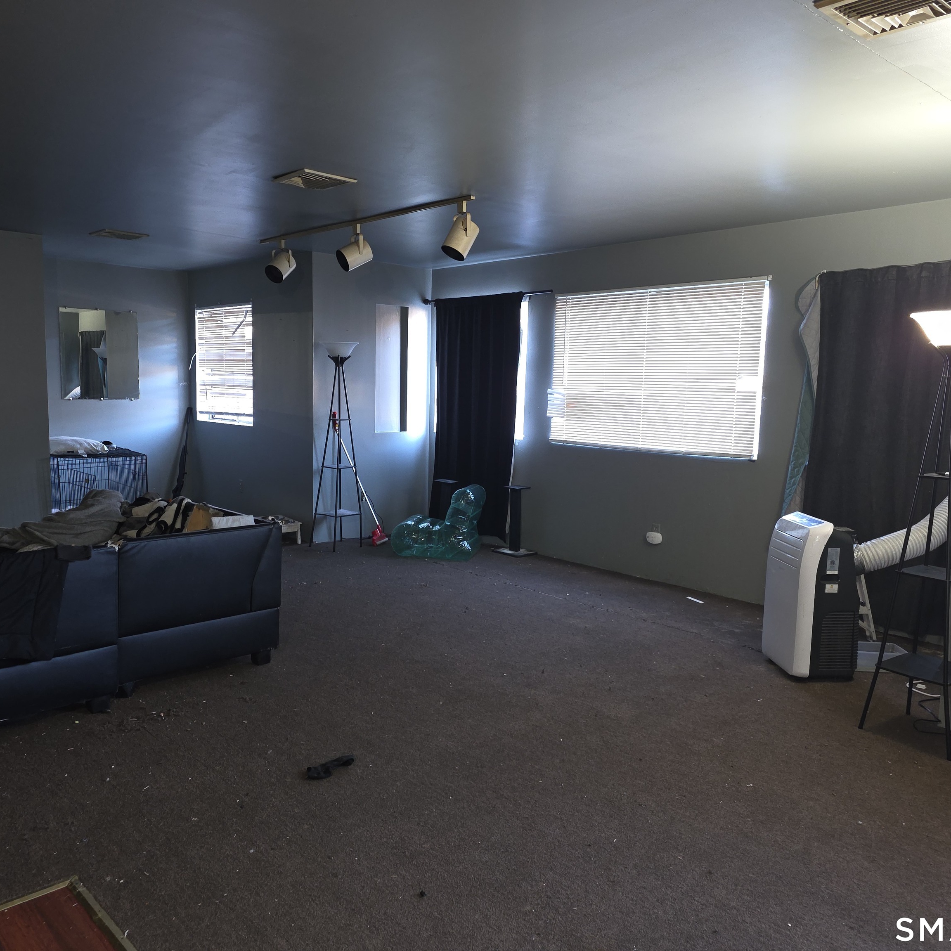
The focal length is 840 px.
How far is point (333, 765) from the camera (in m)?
3.03
